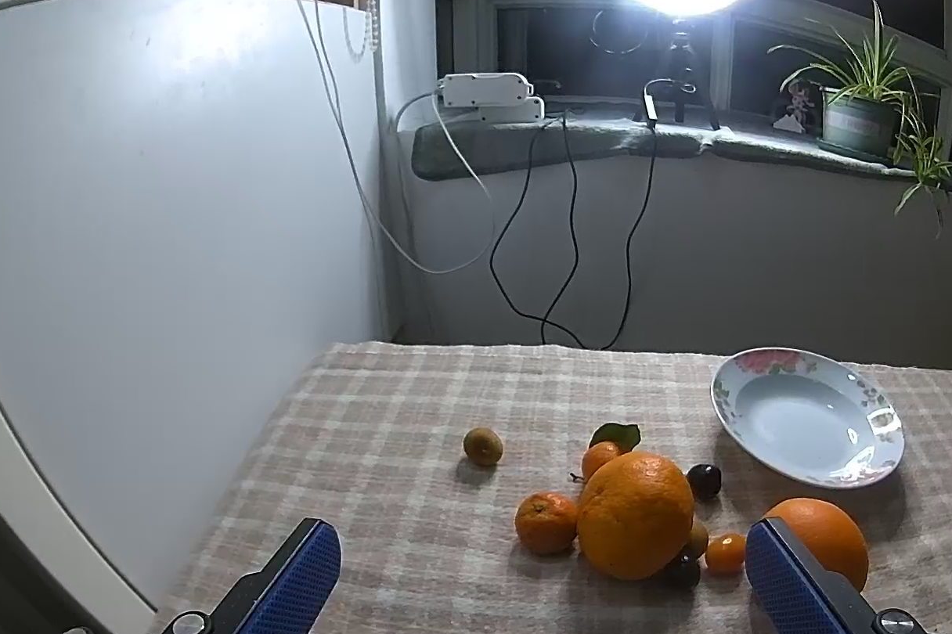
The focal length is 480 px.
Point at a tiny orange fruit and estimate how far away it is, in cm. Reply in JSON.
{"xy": [546, 520], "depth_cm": 27.8}
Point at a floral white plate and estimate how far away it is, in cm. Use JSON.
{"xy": [798, 410], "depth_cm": 38.6}
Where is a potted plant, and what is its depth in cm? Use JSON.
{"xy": [867, 99], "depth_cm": 54.6}
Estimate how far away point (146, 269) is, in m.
0.241
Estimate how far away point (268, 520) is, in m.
0.296
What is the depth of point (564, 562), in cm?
28.0
